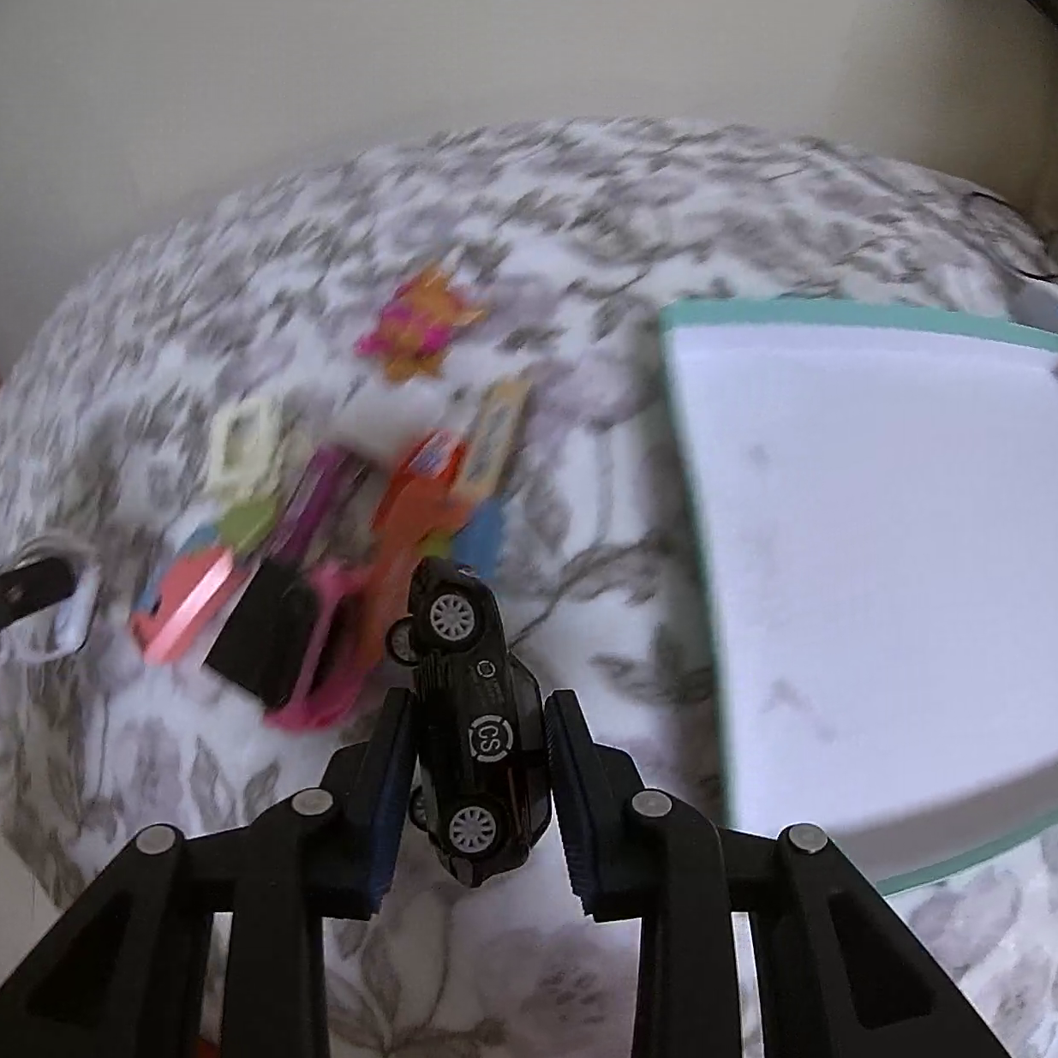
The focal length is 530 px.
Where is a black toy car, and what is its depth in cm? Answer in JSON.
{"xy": [481, 806], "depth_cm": 9.8}
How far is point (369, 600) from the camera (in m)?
0.18
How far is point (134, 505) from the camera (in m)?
0.29
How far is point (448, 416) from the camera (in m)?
0.22
